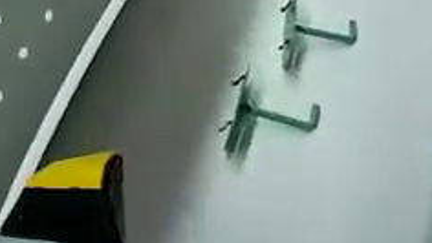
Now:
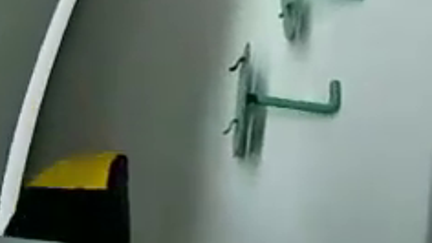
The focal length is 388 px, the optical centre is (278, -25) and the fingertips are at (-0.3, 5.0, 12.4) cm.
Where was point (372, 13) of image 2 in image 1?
[360, 56]
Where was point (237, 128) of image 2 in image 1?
[230, 129]
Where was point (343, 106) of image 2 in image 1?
[320, 125]
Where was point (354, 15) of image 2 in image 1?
[343, 56]
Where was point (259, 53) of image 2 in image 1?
[257, 75]
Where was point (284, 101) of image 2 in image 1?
[273, 114]
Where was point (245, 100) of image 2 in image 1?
[240, 108]
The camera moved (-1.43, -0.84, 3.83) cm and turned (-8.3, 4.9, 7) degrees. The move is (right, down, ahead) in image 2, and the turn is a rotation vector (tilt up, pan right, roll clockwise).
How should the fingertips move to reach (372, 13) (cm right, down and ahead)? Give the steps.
In image 1: (360, 56)
Lens distortion: small
Corrected for the turn = (360, 56) rotated by (8.3, -4.9, -7) degrees = (330, -10)
Shift in x = 330 - 372 = -42 px
Pixels from centre = 330 - 278 = 52 px
Depth = (focal length * move right - pixels from centre * move ahead) / shift = (388 * (-1.43) - 52 * 3.83) / (-42) = (-554.84 - 199.16) / (-42) = -754 / (-42) = 18.0 cm
Right of the camera = (x - centre x) * depth / focal length = (372 - 278) * 18.0 / 388 = 4.4 cm
Down from the camera = (y - centre y) * depth / focal length = (13 - (-25)) * 18.0 / 388 = 1.8 cm
From the fingertips = (right, down, depth) - fingertips = (4.4, 1.8, 18.0) - (-0.3, 5.0, 12.4) = (4.7, -3.2, 5.6) cm
Would closing now pinch that exact spot? no
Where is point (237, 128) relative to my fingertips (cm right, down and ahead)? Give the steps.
In image 1: (230, 129)
Lens distortion: significant, but it mostly cancels in the depth
Corrected for the turn = (230, 129) rotated by (8.3, -4.9, -7) degrees = (214, 75)
Shift in y = 75 - 128 = -53 px
Pixels from centre = 75 - (-25) = 100 px
Depth = (focal length * move down - pixels from centre * move ahead) / shift = (388 * (-0.84) - 100 * 3.83) / (-53) = (-325.92 - 383) / (-53) = -708.92 / (-53) = 13.4 cm
Right of the camera: about -1.5 cm
Down from the camera: about 5.6 cm
From the fingertips = (right, down, depth) - fingertips = (-1.5, 5.6, 13.4) - (-0.3, 5.0, 12.4) = (-1.2, 0.6, 1.0) cm
Would closing now pinch that exact spot? maybe
